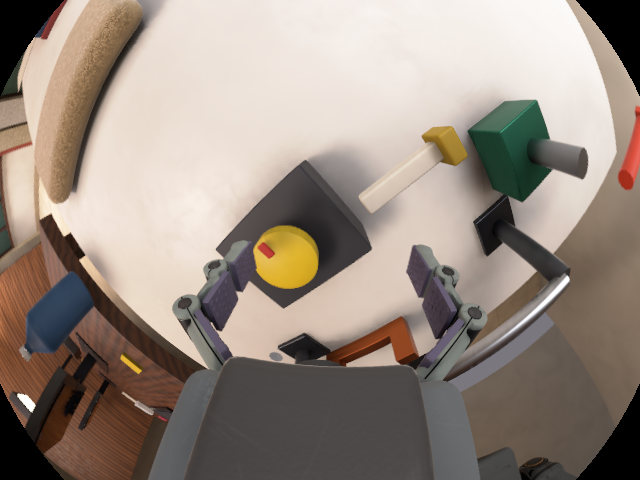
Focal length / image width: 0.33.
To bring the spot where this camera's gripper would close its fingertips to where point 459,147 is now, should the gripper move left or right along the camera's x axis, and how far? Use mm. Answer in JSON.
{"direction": "right", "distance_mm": 80}

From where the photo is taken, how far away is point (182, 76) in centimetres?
16.2

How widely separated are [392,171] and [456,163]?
0.044 meters

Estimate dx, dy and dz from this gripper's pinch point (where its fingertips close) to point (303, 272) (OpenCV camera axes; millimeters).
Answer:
(-21, 16, 32)

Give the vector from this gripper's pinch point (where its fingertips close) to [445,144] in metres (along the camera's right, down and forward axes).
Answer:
(0.069, -0.070, -0.035)

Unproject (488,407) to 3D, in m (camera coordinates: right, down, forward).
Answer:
(2.424, 2.409, 1.637)

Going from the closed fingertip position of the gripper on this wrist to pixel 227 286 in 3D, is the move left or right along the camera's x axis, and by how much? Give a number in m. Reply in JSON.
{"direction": "left", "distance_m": 0.057}

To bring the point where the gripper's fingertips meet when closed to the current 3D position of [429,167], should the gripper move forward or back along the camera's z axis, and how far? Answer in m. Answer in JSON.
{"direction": "back", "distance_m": 0.019}

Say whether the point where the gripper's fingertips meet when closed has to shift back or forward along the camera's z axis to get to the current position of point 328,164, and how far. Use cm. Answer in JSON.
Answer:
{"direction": "forward", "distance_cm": 7.5}

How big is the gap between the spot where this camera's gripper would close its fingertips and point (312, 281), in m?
0.076

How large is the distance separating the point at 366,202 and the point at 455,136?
0.244 feet

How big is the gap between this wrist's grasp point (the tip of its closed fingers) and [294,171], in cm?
7.4

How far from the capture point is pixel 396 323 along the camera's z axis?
30.3 cm

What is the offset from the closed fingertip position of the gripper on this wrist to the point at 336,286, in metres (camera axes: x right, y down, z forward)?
(0.015, 0.053, 0.145)

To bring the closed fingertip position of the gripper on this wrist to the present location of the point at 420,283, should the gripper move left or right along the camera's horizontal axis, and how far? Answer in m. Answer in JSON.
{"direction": "right", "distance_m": 0.052}

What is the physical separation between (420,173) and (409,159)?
12 millimetres

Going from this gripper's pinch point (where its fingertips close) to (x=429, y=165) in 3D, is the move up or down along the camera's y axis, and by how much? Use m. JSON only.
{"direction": "up", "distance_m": 0.060}

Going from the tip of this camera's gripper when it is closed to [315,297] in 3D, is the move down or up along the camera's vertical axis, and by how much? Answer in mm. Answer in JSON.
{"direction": "down", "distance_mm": 71}

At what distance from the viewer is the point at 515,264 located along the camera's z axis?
263 millimetres

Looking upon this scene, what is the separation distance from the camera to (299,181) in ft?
0.539
